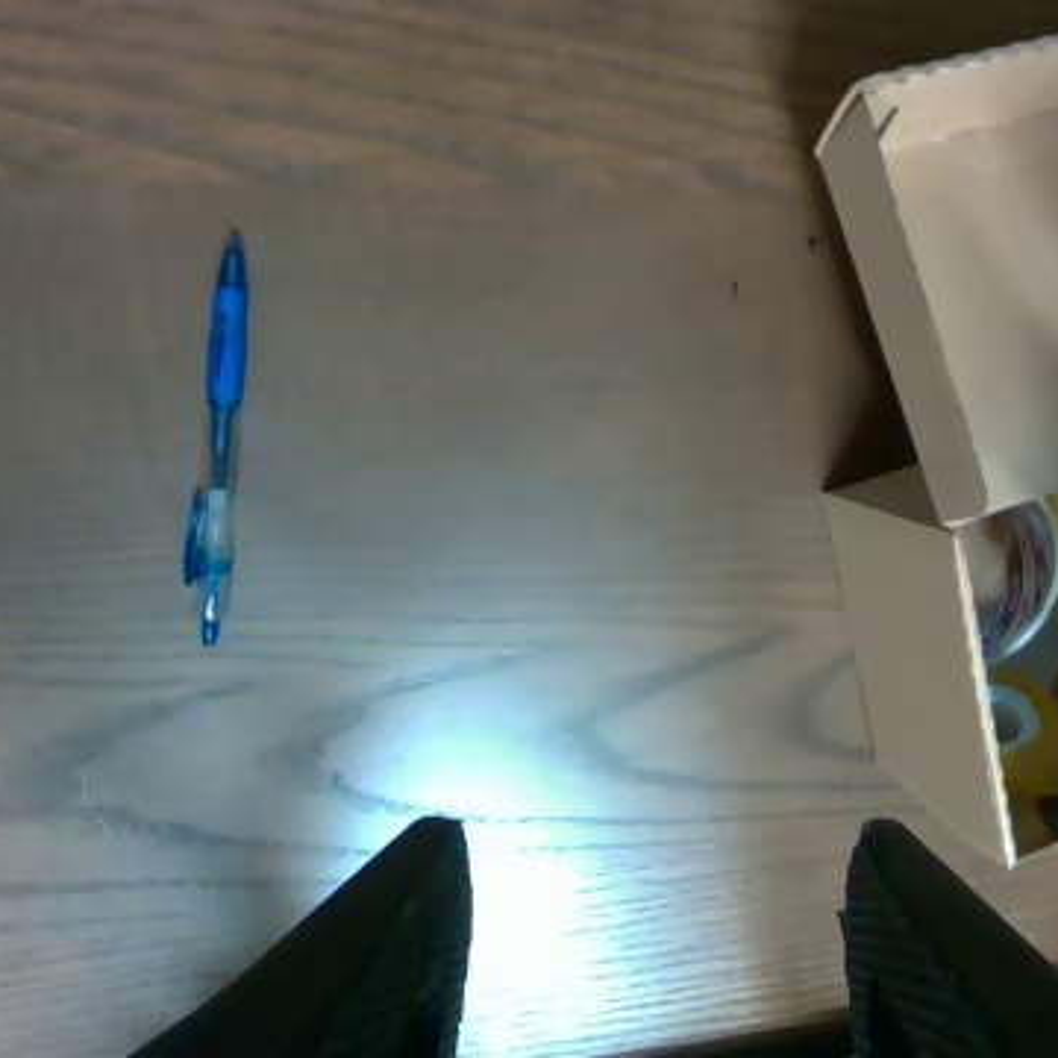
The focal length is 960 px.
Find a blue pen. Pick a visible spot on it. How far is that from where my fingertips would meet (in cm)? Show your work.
Where the fingertips would meet: pixel (639, 868), depth ≈ 9.5 cm
Blue pen: pixel (221, 442), depth ≈ 34.0 cm
Ahead = object depth − fingertip depth = 34.0 − 9.5 = 24.5 cm
Right of the fingertips ≈ -15.2 cm
Down from the fingertips ≈ -6.5 cm
Total distance = √(ahead² + right² + down²) = √(24.5² + (-15.2)² + (-6.5)²) = 29.6 cm
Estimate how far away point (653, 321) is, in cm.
37.9
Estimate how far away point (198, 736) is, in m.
0.359
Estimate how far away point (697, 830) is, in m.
0.424
